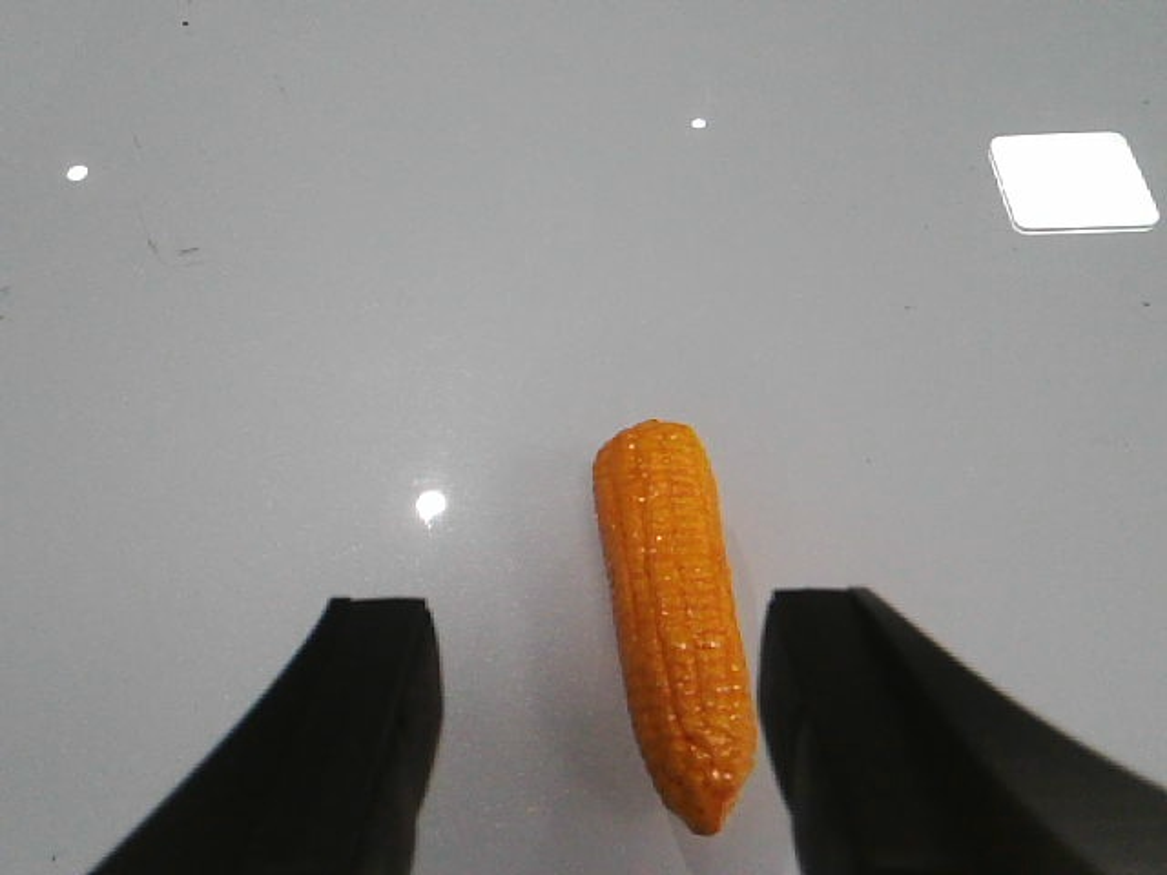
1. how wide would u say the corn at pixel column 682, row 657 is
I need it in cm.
About 3.8 centimeters.
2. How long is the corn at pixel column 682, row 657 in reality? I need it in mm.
About 134 millimeters.
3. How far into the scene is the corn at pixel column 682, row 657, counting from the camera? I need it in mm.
About 276 millimeters.
